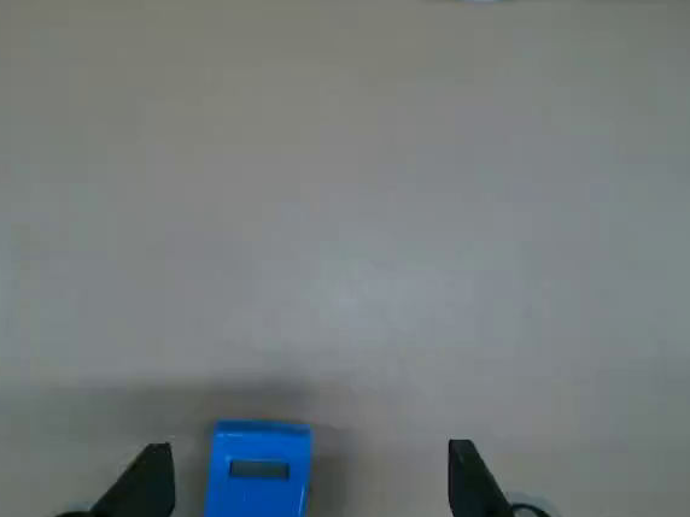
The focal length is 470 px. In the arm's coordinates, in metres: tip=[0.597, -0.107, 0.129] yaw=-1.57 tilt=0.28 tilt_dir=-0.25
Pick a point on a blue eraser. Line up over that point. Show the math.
Blue eraser: at (259, 459)
Spot straight below the gripper: (312, 405)
Error right in the image ≈ -0.028 m
Error up in the image ≈ -0.024 m
Image right, in the arm's axes = (cos(yaw), sin(yaw)) = (cos(-1.57), sin(-1.57)) = (0.001, -1.000)
Image up, in the arm's axes = (-sin(yaw), cos(yaw)) = (1.000, 0.001)
Move = error right × image right + error up × image up = -0.028 × (0.001, -1.000) + (-0.024) × (1.000, 0.001) = (-0.024, 0.028) m
Target = tip + move = (0.597, -0.107) + (-0.024, 0.028) = (0.573, -0.079) m
Length of the move = √((-0.024)² + 0.028²) = 0.037 m
Lined up already (within 0.02 m)? 0.037 ≥ 0.02, so no
